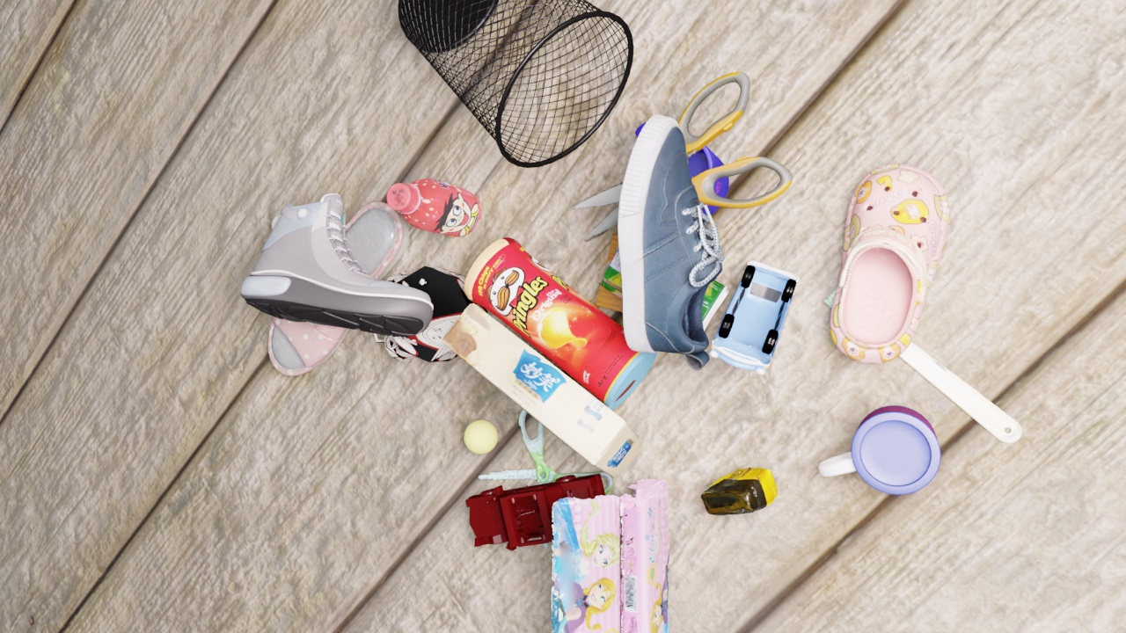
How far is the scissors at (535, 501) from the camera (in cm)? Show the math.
Edges: (544, 431), (470, 526)
Real size parallel to the image plane: about 14.0 cm
Size in pixels = sqrt((544 - 470)^2 + (526 - 431)^2) = 120 px
Focal length: about 810 px
Distance = focal length * real size / size in pixels = 810 * 14.0 / 120 = 94.5 cm
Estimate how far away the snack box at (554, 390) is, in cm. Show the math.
Edges: (456, 320), (631, 461)
Real size parallel to the image plane: about 23.8 cm
Size in pixels = sqrt((631 - 456)^2 + (461 - 320)^2) = 225 px
Distance = focal length * real size / size in pixels = 810 * 23.8 / 225 = 85.7 cm
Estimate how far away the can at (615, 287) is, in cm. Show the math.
Edges: (602, 276), (718, 309)
Real size parallel to the image plane: about 12.6 cm
Size in pixels = sqrt((718 - 602)^2 + (309 - 276)^2) = 121 px
Distance = focal length * real size / size in pixels = 810 * 12.6 / 121 = 84.3 cm
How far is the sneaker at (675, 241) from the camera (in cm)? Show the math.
Edges: (662, 115), (677, 353)
Real size parallel to the image plane: about 22.1 cm
Size in pixels = sqrt((677 - 662)^2 + (353 - 115)^2) = 238 px
Distance = focal length * real size / size in pixels = 810 * 22.1 / 238 = 75.2 cm
